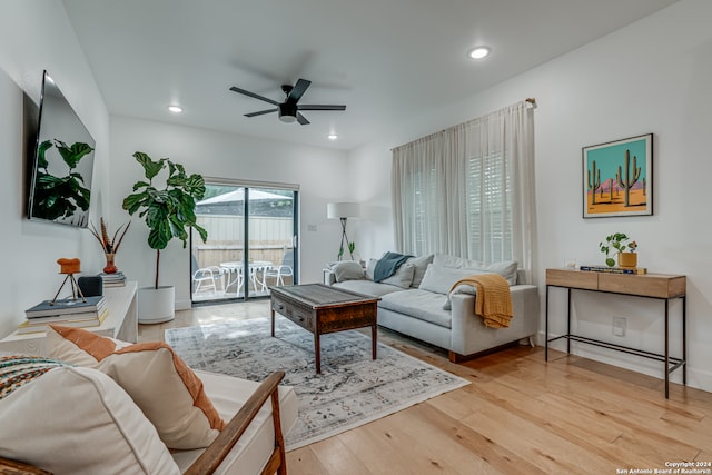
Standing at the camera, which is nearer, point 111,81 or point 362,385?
point 362,385

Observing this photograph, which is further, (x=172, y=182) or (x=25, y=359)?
(x=172, y=182)

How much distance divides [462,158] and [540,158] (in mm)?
919

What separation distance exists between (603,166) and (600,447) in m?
2.24

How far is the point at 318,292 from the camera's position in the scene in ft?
11.3

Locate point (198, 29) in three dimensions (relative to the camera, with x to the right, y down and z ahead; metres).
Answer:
(-1.29, -1.71, 2.80)

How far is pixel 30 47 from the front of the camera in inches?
73.3

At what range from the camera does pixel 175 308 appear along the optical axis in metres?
5.09

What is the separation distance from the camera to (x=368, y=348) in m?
3.30

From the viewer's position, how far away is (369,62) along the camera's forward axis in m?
3.35

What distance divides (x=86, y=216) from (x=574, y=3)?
4192mm

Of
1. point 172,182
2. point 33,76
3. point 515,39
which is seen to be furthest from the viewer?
point 172,182

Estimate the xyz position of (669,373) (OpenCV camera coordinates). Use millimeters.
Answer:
(2175, 943, 2369)

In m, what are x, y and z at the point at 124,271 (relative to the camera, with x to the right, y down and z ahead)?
(-3.20, 0.48, 4.71)

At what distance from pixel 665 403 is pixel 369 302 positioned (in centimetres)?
212

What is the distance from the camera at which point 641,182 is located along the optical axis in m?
2.72

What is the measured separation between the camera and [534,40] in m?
2.98

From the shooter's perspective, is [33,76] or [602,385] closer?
[33,76]

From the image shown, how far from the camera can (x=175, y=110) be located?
4.55 meters

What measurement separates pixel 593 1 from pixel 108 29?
3.78 m

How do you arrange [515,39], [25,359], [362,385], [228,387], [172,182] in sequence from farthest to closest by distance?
[172,182]
[515,39]
[362,385]
[228,387]
[25,359]

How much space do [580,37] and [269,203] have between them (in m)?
4.80

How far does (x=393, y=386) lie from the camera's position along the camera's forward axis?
2492 mm
